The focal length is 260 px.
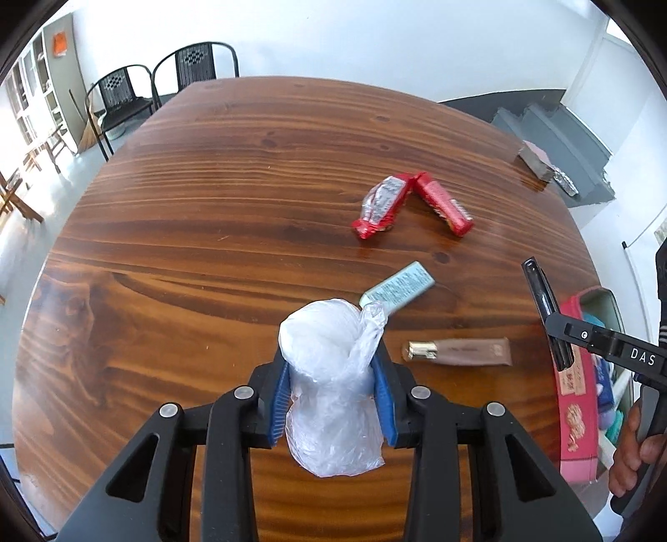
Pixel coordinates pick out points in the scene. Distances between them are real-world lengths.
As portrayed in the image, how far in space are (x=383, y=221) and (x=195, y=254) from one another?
0.621 ft

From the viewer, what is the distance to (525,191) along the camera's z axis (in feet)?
1.20

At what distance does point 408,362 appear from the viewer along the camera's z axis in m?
0.20

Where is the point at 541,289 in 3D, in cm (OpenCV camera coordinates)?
(17.8, 1.0, 16.0)

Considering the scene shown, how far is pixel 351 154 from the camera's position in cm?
32.7

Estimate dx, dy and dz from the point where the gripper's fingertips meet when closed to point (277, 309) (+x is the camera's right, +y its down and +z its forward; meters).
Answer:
(-0.044, -0.008, 0.080)

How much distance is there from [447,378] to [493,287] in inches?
4.91

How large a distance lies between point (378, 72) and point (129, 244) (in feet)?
5.79

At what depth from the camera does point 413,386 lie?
80 mm

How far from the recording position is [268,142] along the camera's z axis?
324mm

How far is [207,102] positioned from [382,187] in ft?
1.42

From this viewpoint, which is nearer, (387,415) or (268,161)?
(387,415)

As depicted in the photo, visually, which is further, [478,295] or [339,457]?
[478,295]

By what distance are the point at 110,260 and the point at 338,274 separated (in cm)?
25.8

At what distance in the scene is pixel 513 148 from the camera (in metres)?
0.47

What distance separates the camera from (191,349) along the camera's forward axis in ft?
0.60

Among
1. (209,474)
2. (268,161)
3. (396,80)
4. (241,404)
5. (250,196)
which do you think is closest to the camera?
(209,474)

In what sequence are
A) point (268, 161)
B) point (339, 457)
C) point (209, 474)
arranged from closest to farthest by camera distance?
1. point (209, 474)
2. point (339, 457)
3. point (268, 161)

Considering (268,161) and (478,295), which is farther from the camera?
(268,161)

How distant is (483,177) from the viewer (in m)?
0.36

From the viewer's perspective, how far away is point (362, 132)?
364 millimetres

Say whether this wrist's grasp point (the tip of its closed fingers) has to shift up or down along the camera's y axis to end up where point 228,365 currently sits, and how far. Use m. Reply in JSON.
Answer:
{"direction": "down", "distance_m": 0.035}

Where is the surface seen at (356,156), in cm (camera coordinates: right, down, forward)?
(3.8, -16.7, 32.6)

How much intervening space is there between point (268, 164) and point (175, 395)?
0.923ft

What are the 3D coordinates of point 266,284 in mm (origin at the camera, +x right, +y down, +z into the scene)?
(-55, 6, 221)

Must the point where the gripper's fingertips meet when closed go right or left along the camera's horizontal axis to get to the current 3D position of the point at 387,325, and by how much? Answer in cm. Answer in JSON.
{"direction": "right", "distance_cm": 5.0}

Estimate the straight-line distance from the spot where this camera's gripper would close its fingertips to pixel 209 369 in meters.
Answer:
0.11
